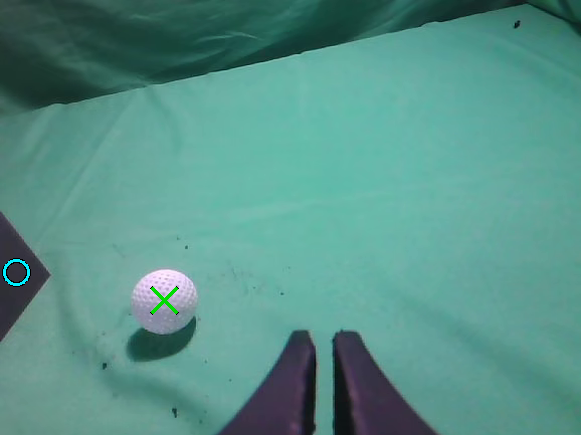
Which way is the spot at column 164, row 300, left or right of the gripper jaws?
left
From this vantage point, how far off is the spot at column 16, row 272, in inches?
14.1
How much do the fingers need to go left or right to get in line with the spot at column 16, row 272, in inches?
8.4 left
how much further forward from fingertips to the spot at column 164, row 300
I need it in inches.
5.8
